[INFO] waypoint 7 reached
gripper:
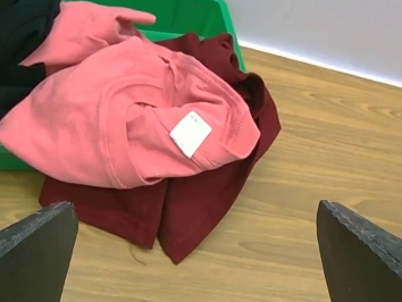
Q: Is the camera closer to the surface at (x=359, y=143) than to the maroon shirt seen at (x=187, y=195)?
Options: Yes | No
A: No
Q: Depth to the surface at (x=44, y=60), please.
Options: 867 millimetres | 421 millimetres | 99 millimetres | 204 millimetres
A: 421 millimetres
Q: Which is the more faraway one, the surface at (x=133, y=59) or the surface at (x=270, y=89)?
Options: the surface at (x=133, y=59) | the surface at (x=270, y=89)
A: the surface at (x=270, y=89)
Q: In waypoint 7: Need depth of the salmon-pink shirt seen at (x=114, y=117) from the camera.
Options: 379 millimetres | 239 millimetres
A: 379 millimetres
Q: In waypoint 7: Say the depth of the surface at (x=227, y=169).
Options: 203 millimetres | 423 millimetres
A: 423 millimetres
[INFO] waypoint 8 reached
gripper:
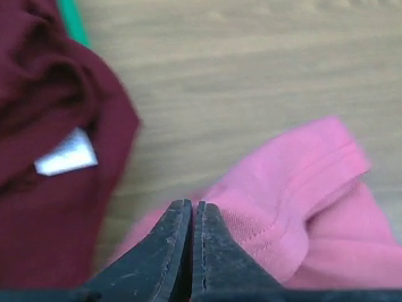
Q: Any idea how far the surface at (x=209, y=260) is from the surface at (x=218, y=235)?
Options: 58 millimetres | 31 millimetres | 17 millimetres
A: 17 millimetres
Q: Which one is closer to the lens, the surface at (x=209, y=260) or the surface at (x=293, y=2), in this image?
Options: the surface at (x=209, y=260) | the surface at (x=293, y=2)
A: the surface at (x=209, y=260)
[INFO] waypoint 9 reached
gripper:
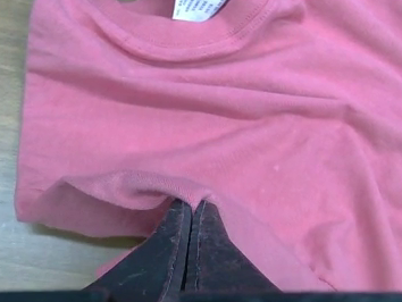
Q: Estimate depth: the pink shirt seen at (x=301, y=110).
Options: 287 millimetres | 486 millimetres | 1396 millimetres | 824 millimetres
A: 287 millimetres
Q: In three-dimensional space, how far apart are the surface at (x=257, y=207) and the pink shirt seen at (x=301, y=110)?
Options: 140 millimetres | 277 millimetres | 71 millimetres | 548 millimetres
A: 71 millimetres
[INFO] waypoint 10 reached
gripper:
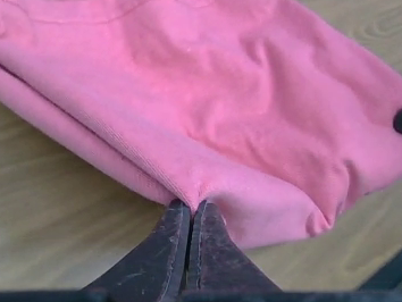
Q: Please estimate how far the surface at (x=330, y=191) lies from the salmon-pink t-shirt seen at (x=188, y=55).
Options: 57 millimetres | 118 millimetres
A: 118 millimetres
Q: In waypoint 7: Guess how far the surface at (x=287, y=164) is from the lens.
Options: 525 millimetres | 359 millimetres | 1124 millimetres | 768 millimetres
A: 525 millimetres
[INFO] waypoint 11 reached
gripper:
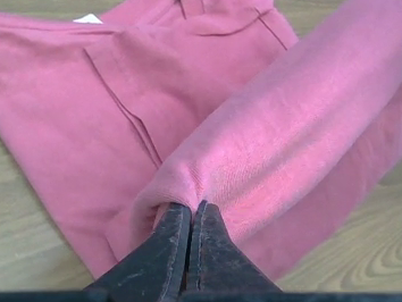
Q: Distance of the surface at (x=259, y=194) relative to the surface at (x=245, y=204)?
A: 7 millimetres
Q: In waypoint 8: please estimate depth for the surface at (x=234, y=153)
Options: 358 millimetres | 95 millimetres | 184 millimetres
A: 358 millimetres
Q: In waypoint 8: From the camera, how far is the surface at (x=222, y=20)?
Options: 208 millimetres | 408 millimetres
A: 408 millimetres
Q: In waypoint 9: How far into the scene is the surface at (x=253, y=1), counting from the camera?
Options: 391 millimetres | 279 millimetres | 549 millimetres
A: 279 millimetres
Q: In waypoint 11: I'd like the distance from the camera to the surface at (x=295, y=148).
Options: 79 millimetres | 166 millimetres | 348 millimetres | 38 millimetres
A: 166 millimetres
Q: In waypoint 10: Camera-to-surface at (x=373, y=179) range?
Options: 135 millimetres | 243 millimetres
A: 243 millimetres
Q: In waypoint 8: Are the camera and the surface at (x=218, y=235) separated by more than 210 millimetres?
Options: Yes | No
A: No
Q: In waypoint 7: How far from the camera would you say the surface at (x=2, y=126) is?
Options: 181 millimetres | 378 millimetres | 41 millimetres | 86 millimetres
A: 378 millimetres
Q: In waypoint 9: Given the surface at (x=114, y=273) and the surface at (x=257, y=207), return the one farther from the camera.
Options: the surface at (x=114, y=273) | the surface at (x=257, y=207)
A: the surface at (x=257, y=207)
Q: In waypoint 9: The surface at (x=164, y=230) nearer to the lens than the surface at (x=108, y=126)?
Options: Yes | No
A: Yes
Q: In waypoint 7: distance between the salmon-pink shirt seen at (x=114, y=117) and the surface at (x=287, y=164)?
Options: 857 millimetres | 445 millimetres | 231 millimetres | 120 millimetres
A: 231 millimetres
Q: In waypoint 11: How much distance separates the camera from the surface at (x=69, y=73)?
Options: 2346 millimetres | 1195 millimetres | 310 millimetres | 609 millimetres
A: 310 millimetres
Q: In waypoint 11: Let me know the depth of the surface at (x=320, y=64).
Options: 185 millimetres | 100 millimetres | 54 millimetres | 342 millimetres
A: 185 millimetres
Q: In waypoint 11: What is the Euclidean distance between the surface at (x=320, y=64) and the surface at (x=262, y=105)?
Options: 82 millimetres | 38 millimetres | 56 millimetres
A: 38 millimetres
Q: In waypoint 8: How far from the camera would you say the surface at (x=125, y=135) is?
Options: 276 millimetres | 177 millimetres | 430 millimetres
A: 276 millimetres
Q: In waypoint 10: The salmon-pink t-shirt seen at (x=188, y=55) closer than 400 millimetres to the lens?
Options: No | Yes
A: Yes
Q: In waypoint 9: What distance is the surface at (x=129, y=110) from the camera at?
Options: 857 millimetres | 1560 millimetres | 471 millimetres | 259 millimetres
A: 259 millimetres
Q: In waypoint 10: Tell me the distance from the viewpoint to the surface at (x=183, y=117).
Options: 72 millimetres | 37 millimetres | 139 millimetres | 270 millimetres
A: 270 millimetres
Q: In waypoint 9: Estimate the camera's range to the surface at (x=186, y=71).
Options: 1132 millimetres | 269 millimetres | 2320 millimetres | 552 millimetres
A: 269 millimetres
